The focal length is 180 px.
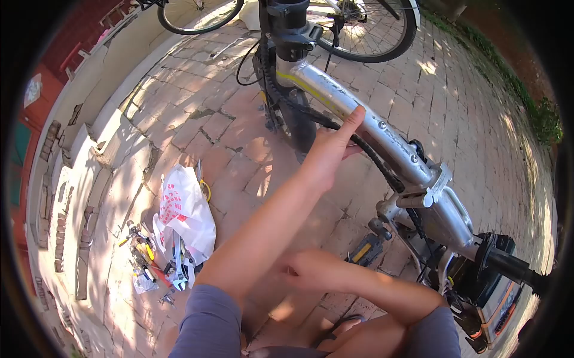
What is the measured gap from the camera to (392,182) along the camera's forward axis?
29.8 cm

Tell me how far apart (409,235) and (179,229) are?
2.253 ft

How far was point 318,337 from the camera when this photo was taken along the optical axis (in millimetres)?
541

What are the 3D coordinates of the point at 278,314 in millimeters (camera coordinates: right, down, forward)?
(-38, 487, 564)

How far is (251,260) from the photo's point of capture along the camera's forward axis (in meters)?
0.227

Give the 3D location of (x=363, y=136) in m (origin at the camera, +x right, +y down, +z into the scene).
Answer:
(0.110, -0.071, 0.247)

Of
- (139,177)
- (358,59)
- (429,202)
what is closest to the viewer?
(429,202)

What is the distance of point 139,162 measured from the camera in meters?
0.719

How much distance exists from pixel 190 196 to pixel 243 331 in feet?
1.892

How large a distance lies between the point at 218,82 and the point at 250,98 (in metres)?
0.271

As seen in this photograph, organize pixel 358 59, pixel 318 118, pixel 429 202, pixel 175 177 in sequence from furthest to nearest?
pixel 358 59 → pixel 175 177 → pixel 318 118 → pixel 429 202

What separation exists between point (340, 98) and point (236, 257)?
26.3 cm

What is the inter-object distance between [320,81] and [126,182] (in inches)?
41.00

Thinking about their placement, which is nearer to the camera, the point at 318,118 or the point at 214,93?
the point at 318,118

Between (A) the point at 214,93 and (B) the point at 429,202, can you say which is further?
(A) the point at 214,93

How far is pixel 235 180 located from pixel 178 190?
23.3 cm

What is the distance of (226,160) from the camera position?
70.9cm

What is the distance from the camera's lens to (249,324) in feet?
1.850

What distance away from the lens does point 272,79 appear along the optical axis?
0.325 meters

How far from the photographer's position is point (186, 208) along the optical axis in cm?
54.4

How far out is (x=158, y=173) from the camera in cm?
72.3

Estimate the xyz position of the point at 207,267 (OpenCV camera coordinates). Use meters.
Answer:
(-0.115, 0.118, 0.225)
